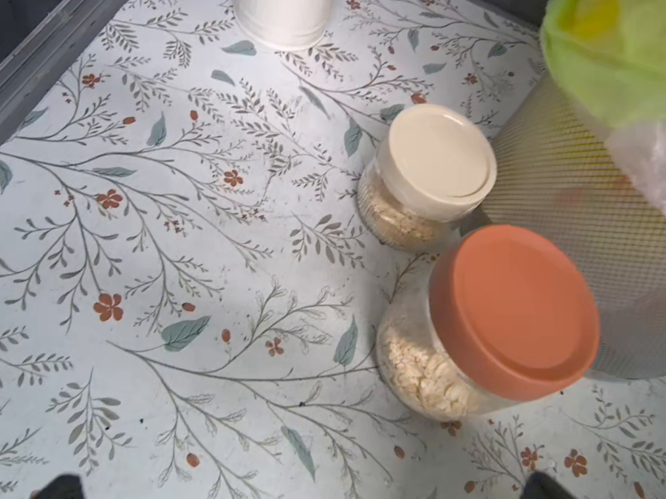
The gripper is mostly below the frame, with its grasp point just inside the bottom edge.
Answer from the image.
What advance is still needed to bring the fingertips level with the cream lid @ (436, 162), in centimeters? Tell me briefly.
Approx. 22.4 centimetres.

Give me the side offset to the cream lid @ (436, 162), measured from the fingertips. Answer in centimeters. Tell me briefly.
That's 9.1 centimetres right.

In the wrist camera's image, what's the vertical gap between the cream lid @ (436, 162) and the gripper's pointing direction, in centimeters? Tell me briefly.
Should be 0.1 centimetres up.

